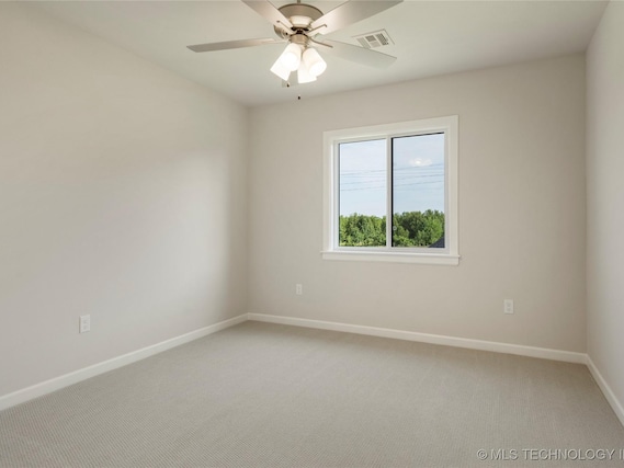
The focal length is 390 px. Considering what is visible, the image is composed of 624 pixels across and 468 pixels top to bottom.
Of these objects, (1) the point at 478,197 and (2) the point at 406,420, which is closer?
(2) the point at 406,420

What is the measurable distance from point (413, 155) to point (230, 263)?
7.59ft

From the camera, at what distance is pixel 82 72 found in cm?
288

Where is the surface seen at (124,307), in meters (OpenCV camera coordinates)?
(-1.52, 0.60, 3.21)

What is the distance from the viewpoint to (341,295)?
4.13 metres

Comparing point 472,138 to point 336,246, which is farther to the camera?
point 336,246

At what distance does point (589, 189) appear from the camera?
2918mm

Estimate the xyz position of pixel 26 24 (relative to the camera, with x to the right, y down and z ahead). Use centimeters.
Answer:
(-182, -134, 255)

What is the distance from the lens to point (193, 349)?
11.7 feet

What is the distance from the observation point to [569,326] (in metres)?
3.11

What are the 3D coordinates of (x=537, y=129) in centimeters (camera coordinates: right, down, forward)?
(191, -88, 320)

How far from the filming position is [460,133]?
3514 mm

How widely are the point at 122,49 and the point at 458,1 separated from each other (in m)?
2.54

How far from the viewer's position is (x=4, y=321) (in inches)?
96.4

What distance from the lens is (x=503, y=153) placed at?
333 centimetres

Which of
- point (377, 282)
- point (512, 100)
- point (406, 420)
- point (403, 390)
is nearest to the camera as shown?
point (406, 420)

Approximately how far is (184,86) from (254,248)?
1897 millimetres

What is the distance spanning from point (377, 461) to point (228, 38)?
293 cm

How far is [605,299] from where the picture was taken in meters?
2.48

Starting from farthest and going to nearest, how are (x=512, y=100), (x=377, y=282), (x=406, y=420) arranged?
(x=377, y=282), (x=512, y=100), (x=406, y=420)

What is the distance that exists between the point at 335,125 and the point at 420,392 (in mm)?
2775

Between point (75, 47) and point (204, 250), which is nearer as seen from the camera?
point (75, 47)

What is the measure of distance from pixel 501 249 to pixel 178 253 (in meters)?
2.97
